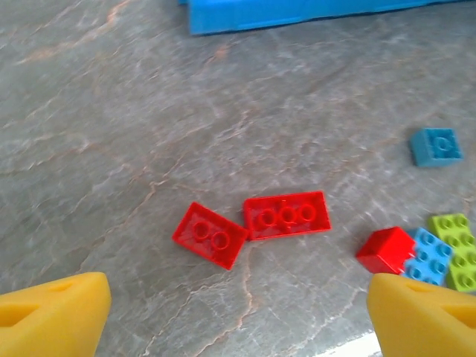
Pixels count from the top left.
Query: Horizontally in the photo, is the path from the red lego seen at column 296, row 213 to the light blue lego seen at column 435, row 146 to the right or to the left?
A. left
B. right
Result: B. right
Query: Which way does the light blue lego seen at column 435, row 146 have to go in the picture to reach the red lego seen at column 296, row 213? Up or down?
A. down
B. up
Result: A. down
